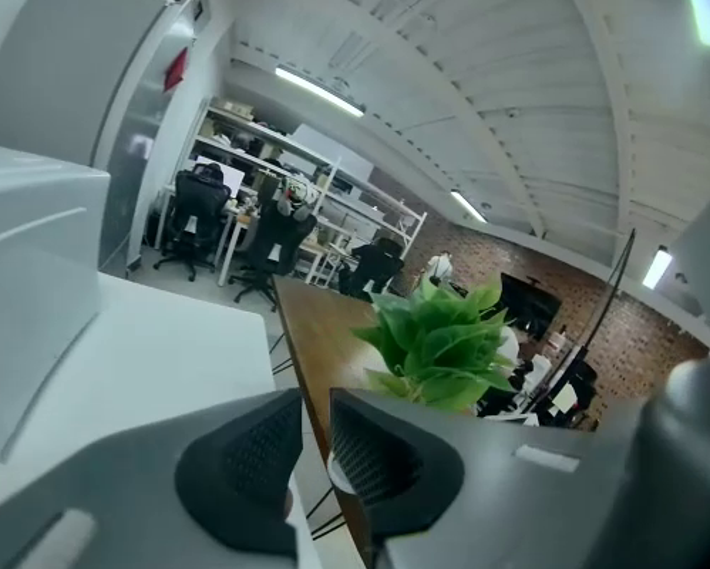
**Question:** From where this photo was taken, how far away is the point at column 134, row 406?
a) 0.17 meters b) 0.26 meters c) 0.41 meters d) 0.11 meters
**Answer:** a

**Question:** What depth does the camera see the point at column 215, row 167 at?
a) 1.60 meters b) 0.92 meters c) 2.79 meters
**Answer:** a

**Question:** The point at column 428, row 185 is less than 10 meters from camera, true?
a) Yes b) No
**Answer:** a

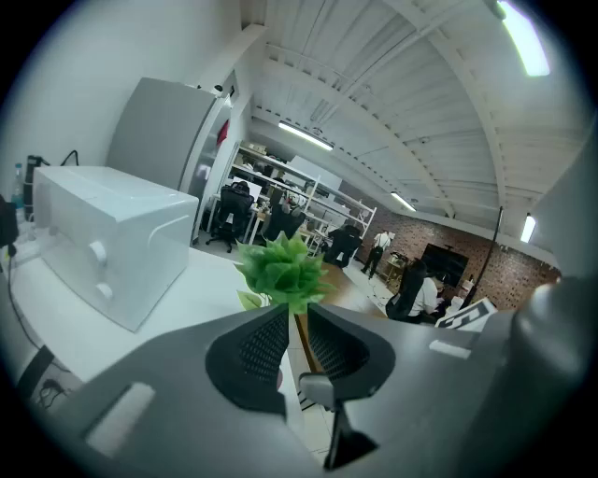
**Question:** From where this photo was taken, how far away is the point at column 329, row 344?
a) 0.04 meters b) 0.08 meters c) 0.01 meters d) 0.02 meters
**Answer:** b

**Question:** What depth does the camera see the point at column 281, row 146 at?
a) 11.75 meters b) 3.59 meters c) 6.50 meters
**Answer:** b

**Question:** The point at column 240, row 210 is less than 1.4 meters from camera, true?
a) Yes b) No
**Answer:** b

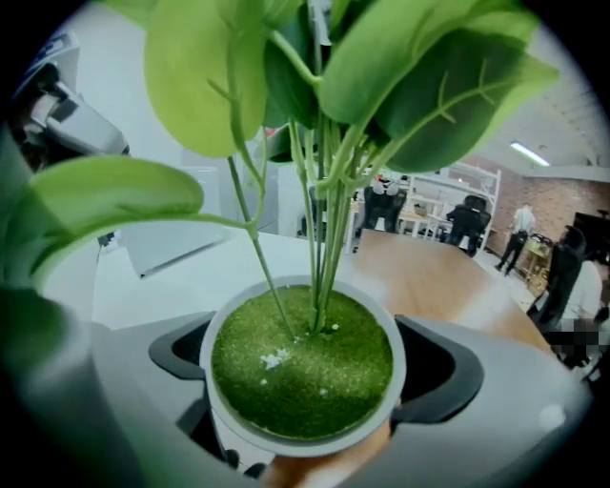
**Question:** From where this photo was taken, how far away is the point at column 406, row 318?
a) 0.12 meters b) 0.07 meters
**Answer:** b

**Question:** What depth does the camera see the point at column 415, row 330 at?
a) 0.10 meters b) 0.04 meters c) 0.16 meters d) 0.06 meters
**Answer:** d

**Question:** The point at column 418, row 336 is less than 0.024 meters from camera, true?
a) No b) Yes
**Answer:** a

